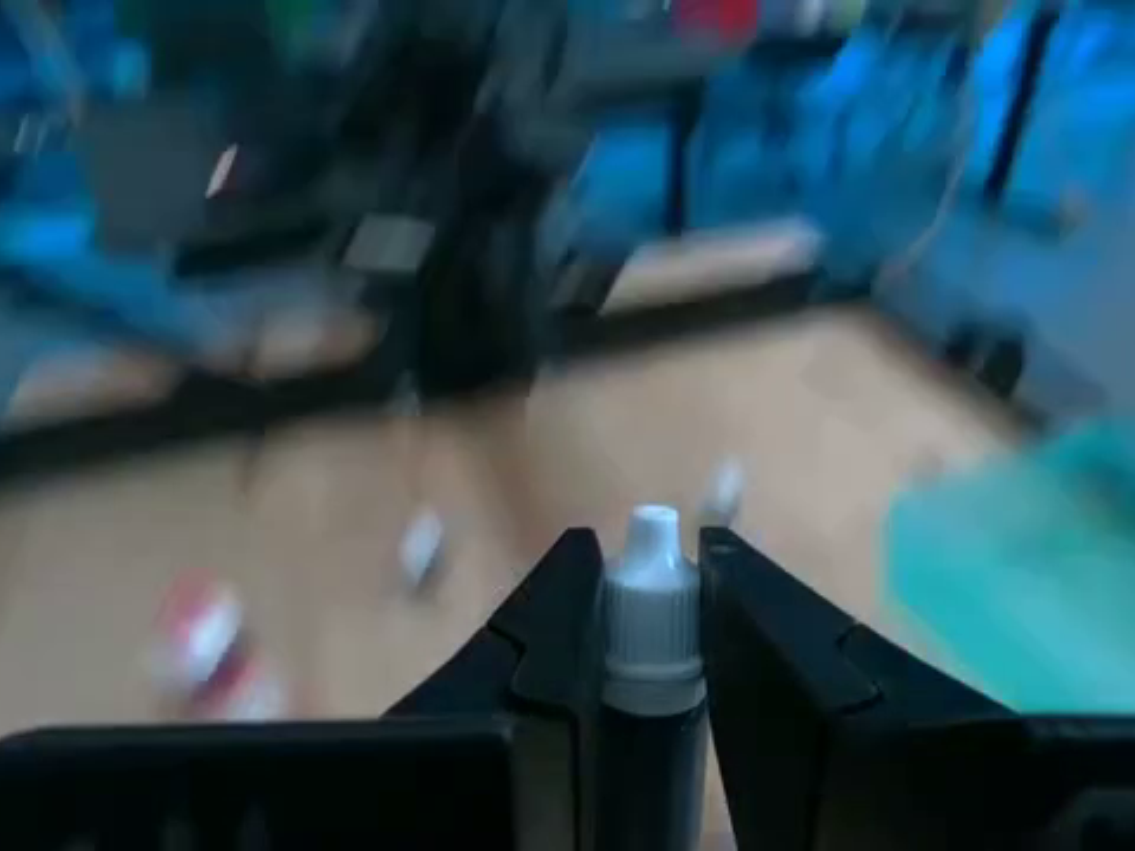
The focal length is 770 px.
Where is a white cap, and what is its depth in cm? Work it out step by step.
Pixel: (653, 665)
Edges: (653, 507), (653, 715)
Size in the image = 715 - 507 = 208 px
True size ≈ 2.7 cm
Distance from the camera = focal length × true size / size in the image = 770 × 2.7 / 208 = 10.0 cm
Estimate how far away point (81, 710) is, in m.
0.392
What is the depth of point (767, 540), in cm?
47.6
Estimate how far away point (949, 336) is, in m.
0.609
